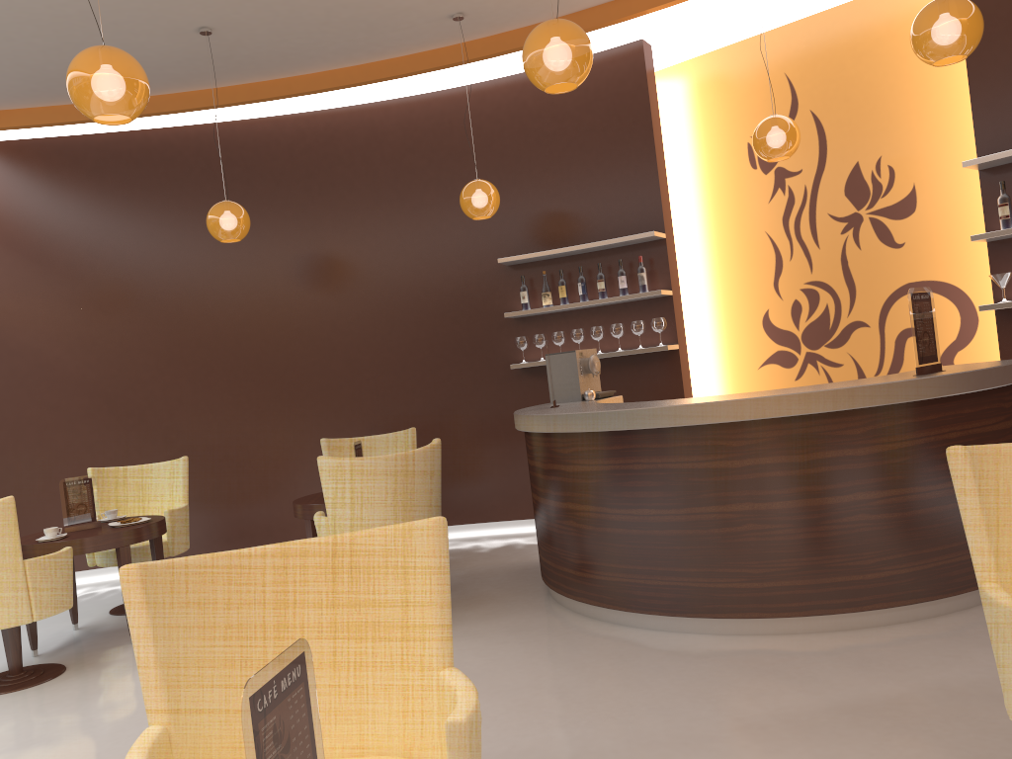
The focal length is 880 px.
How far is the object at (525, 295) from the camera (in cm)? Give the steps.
Edges: (521, 276), (526, 310)
True span ≈ 28.5 cm
Span in the image = √((526 - 521)² + (310 - 276)²) = 34 px
Depth = focal length × true span / span in the image = 880 × 28.5 / 34 = 737.6 cm
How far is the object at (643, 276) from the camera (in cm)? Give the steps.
Edges: (640, 256), (644, 292)
True span ≈ 28.6 cm
Span in the image = √((644 - 640)² + (292 - 256)²) = 36 px
Depth = focal length × true span / span in the image = 880 × 28.6 / 36 = 699.1 cm
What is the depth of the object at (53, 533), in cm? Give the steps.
Edges: (37, 539), (67, 535)
True span ≈ 17.8 cm
Span in the image = √((67 - 37)² + (539 - 535)²) = 30 px
Depth = focal length × true span / span in the image = 880 × 17.8 / 30 = 522.1 cm
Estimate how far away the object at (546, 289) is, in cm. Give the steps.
Edges: (543, 270), (548, 306)
True span ≈ 29.7 cm
Span in the image = √((548 - 543)² + (306 - 270)²) = 36 px
Depth = focal length × true span / span in the image = 880 × 29.7 / 36 = 726.0 cm
